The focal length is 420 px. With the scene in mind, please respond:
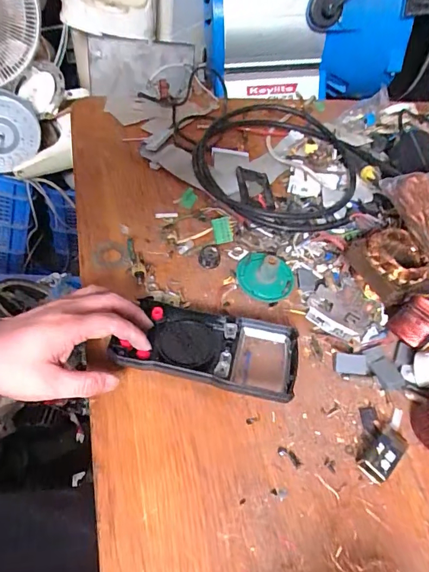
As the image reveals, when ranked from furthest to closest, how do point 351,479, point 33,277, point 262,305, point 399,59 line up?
point 399,59 > point 33,277 > point 262,305 > point 351,479

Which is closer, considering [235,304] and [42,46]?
[235,304]

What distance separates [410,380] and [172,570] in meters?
0.29

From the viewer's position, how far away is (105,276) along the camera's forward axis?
478mm

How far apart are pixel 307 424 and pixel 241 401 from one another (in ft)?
0.22

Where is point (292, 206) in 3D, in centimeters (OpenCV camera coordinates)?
(11.1, -11.3, 59.5)

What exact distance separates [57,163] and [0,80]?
202mm

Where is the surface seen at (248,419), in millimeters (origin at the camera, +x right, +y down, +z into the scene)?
(32, 127, 399)

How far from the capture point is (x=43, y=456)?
0.64 m

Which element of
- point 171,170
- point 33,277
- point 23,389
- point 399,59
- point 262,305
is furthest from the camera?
point 399,59

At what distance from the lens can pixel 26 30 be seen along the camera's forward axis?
2.928ft

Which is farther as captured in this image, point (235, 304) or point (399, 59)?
point (399, 59)

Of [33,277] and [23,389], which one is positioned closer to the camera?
[23,389]

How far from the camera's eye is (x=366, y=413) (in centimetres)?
42.1

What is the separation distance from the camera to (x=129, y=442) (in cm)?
37.3

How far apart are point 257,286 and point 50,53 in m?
0.91

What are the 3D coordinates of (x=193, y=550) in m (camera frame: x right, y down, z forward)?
(-0.017, 0.208, 0.330)

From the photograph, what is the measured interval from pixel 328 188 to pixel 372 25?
0.53 m

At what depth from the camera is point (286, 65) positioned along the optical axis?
931mm

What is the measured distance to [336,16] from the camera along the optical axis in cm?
85.5

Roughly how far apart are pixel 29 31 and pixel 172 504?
983mm

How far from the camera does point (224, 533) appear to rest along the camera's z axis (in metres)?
0.34

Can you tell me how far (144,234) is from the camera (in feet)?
1.72
